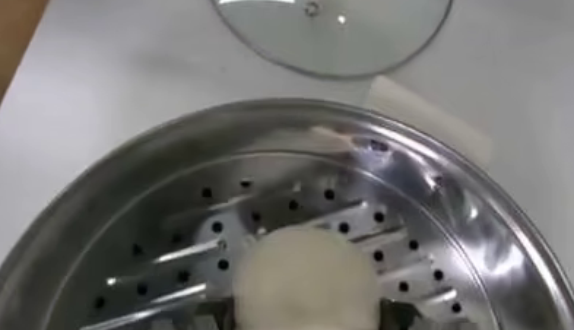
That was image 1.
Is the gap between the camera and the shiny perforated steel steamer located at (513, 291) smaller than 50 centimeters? yes
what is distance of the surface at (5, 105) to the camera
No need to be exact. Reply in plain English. Around 45 centimeters.
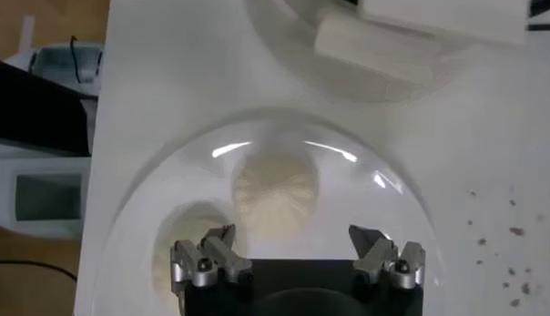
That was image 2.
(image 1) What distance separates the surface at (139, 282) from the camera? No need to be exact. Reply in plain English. I'd say 28 centimeters.
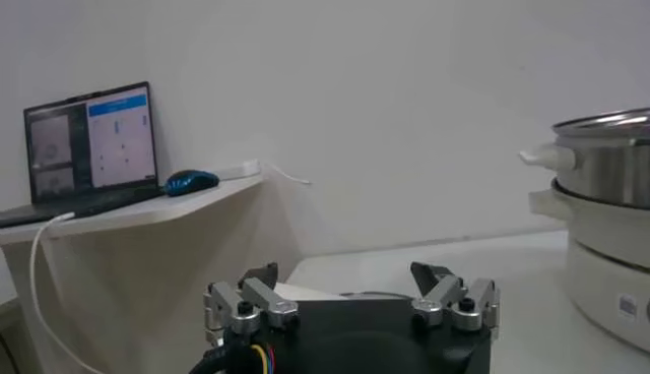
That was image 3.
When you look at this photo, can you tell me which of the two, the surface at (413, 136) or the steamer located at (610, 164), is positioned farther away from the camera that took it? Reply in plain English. The surface at (413, 136) is more distant.
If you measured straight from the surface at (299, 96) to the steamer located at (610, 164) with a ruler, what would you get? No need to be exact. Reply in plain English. Straight line: 54 centimeters.
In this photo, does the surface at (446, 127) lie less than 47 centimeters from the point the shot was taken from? no
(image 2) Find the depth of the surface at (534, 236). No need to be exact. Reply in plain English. The surface at (534, 236) sits about 31 centimeters away.
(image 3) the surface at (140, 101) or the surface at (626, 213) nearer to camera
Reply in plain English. Looks like the surface at (626, 213).
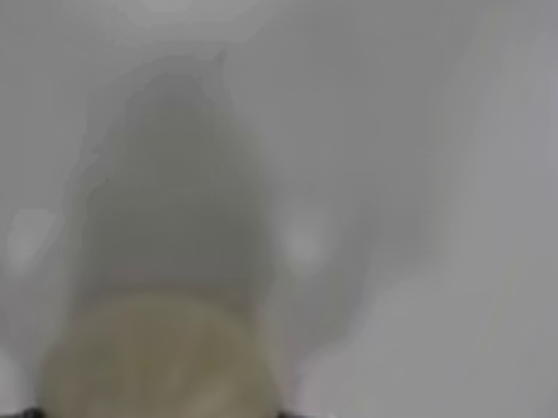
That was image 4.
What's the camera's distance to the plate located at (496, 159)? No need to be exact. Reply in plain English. About 27 centimeters.
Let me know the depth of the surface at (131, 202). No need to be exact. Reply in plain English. 25 centimeters, roughly.
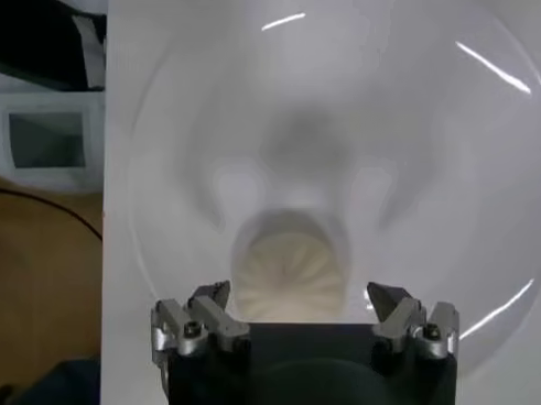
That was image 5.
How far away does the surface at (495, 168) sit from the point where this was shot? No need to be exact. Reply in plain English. I'd say 27 centimeters.
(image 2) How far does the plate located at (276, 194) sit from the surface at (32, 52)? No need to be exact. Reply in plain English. About 101 centimeters apart.
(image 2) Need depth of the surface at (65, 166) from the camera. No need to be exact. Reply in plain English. 81 centimeters.
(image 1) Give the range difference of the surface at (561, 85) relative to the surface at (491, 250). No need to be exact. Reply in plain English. The surface at (561, 85) is farther by 26 centimeters.
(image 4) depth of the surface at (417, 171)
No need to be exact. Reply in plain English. About 27 centimeters.
